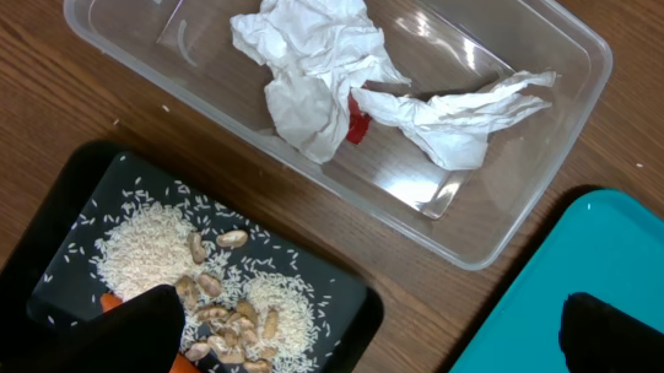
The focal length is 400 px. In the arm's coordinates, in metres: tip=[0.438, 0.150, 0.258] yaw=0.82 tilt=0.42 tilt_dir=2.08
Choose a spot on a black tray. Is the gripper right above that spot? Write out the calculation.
Black tray: pixel (46, 277)
Going straight down, the gripper lands at: (333, 191)
Error right in the picture ≈ -0.237 m
Error up in the picture ≈ -0.072 m
Picture right, in the arm's axes = (cos(yaw), sin(yaw)) = (cos(0.82), sin(0.82)) = (0.682, 0.731)
Picture up, in the arm's axes = (-sin(yaw), cos(yaw)) = (-0.731, 0.682)
Move = error right · picture right + error up · picture up = -0.237 · (0.682, 0.731) + (-0.072) · (-0.731, 0.682) = (-0.109, -0.222) m
Goal = tip + move = (0.438, 0.150) + (-0.109, -0.222) = (0.329, -0.072) m
Length of the move = √((-0.109)² + (-0.222)²) = 0.247 m
Lined up (within 0.02 m)? 0.247 ≥ 0.02, so no
